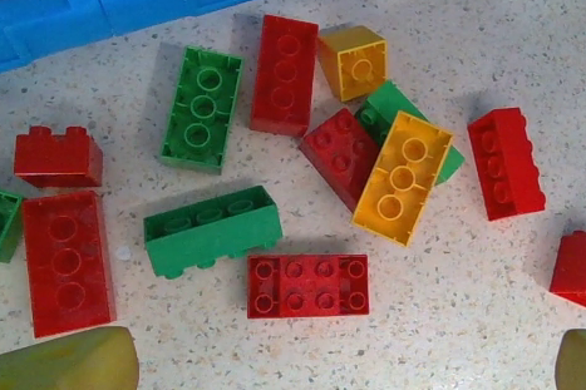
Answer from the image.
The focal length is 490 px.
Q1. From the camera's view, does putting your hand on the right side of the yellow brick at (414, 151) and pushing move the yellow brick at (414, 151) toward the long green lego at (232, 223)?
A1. yes

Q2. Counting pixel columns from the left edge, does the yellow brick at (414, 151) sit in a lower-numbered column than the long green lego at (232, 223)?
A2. no

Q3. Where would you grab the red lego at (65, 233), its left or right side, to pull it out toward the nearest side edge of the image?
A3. left

